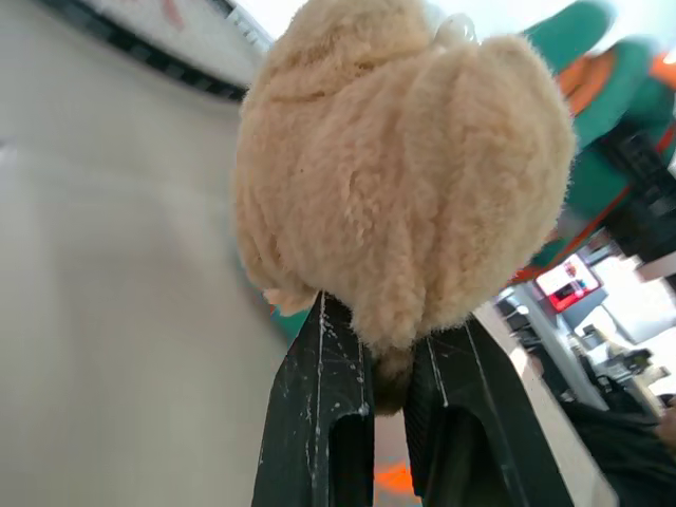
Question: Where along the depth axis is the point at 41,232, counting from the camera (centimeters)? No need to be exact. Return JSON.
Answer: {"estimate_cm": 18}

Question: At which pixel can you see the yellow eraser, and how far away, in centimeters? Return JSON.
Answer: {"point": null, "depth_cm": null}

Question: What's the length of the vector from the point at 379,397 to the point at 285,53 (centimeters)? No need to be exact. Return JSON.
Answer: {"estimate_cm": 7}

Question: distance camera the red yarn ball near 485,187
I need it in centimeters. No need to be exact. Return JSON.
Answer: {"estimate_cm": null}

